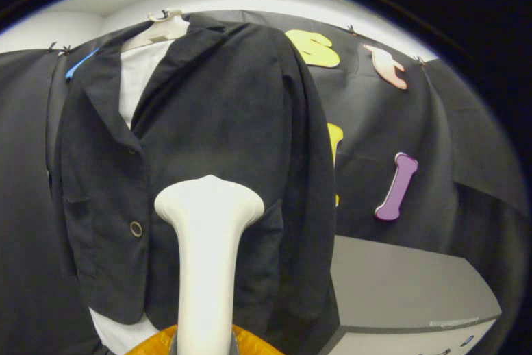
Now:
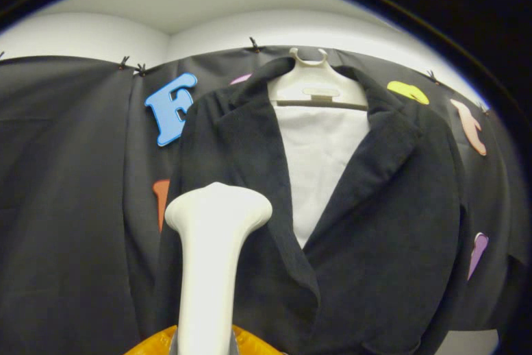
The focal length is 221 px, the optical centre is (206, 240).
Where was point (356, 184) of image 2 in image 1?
[157, 78]
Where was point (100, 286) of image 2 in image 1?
[33, 240]
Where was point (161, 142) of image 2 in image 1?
hidden
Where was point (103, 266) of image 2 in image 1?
[33, 221]
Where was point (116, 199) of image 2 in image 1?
[40, 159]
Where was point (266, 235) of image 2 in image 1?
[101, 130]
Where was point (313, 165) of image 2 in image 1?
[136, 79]
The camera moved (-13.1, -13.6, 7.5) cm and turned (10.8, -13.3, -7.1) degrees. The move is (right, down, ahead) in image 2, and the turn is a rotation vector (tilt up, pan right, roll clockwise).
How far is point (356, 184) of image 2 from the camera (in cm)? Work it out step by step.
Match in image 1: (157, 78)
Lens distortion: too large to triangulate
Estimated depth ≈ 17.3 cm
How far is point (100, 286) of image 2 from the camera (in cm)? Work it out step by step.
Match in image 1: (33, 240)
Lens distortion: too large to triangulate
Estimated depth ≈ 77.8 cm
